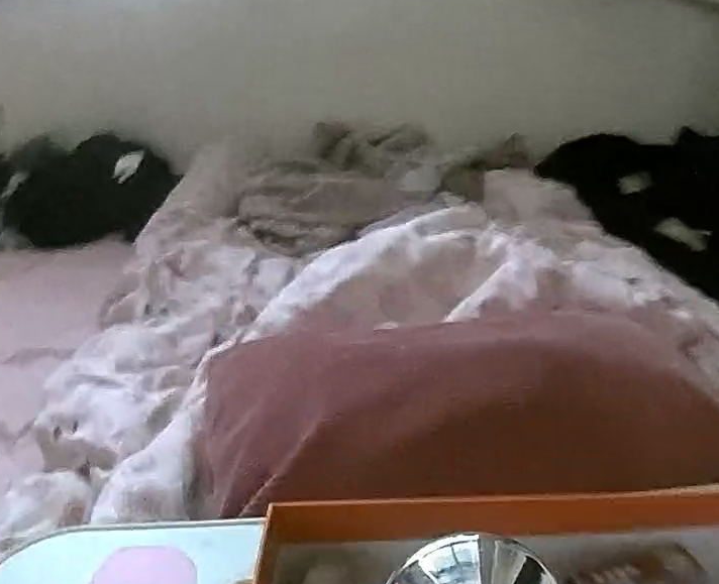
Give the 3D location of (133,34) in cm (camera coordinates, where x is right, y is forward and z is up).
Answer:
(-42.5, 103.4, 49.7)

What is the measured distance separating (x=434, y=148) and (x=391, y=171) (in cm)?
11.5

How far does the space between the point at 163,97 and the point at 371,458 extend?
39.38 inches

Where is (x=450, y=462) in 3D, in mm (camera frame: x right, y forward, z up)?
(44, 290, -82)

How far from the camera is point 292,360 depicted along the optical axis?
13.68 inches

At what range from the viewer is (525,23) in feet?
3.667

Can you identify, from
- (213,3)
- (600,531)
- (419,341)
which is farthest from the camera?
(213,3)

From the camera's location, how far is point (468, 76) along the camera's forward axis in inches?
45.70

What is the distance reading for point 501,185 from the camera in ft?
3.605

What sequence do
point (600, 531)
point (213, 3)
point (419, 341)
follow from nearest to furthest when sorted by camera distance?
point (600, 531), point (419, 341), point (213, 3)

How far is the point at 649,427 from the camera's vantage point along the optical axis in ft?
1.019

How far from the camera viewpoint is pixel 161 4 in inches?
40.16

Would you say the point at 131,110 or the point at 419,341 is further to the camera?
the point at 131,110

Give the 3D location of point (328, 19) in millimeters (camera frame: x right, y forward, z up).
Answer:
(-75, 1095, 520)

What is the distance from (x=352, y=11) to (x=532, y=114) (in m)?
0.407

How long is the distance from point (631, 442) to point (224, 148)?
3.239 feet

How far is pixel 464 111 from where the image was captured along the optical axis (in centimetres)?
118.6

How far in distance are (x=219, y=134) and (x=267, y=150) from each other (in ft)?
0.321

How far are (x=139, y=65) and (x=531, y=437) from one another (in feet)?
3.434

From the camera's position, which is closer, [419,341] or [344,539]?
[344,539]

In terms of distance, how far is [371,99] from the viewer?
3.830 feet

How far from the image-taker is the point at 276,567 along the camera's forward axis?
0.651ft
